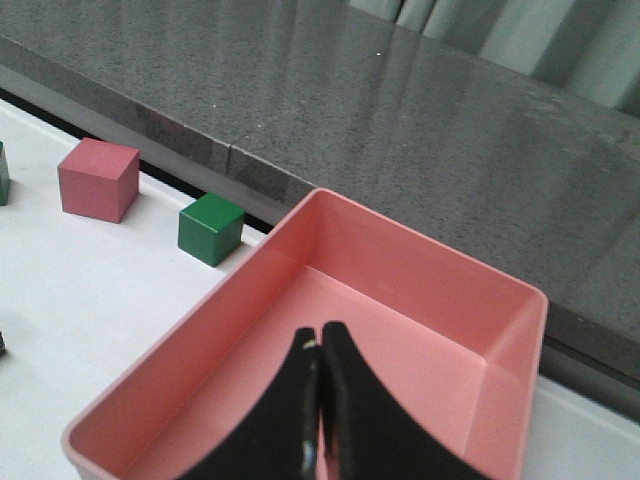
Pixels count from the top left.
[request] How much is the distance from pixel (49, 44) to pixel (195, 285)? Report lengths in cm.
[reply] 36.1 centimeters
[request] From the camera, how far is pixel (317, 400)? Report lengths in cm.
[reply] 8.4 centimeters
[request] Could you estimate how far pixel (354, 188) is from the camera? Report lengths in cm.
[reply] 52.0 centimeters
